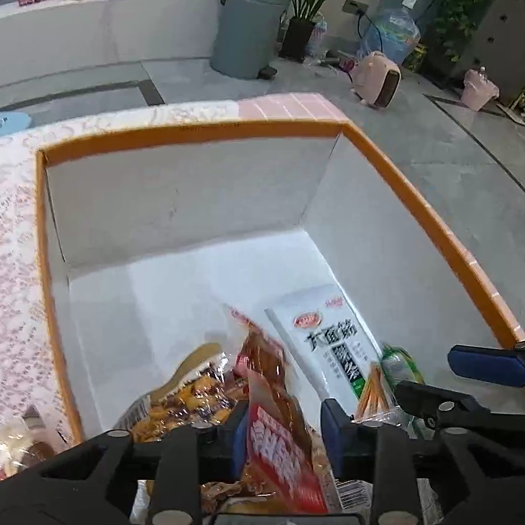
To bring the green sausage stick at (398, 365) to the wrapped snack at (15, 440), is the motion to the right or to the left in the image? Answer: Left
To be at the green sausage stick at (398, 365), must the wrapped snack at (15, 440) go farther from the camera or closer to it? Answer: Farther
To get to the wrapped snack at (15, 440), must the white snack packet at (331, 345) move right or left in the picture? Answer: Left
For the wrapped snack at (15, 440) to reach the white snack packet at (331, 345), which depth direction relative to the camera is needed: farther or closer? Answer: Farther
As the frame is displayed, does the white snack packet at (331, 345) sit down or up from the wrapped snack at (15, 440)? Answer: Up
